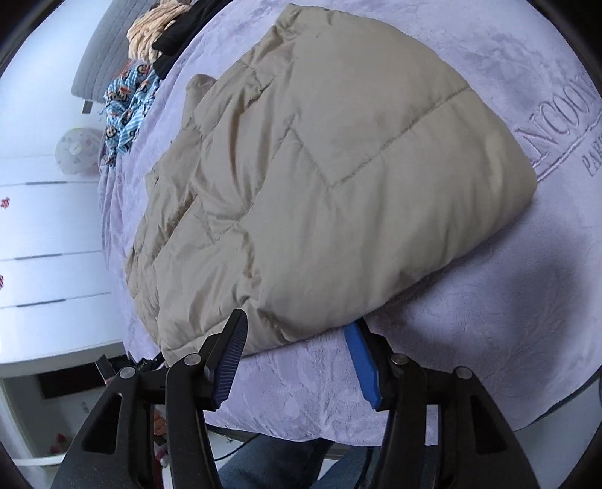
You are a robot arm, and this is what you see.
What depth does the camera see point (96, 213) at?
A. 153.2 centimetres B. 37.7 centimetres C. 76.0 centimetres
A
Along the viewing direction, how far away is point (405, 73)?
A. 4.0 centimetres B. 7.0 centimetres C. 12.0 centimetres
B
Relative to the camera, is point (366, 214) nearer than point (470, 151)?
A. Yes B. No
B
